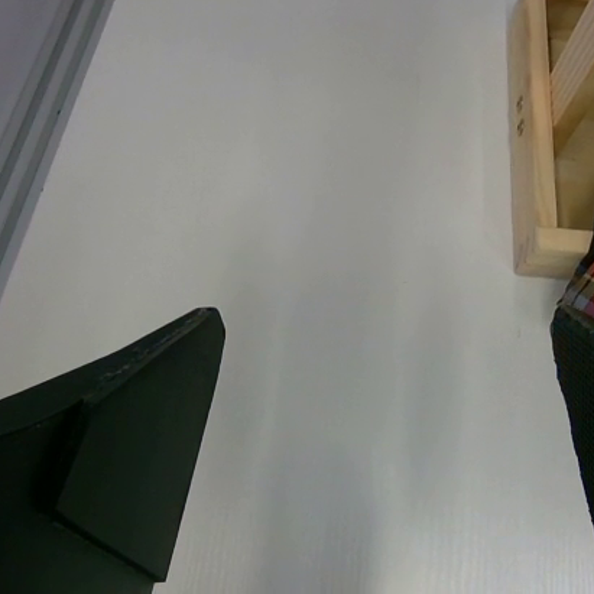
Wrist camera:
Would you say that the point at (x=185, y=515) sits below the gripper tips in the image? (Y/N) Y.
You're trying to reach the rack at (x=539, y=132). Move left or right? Right.
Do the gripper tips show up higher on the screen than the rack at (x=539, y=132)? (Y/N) N.
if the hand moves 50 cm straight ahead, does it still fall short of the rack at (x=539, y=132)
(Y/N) N.
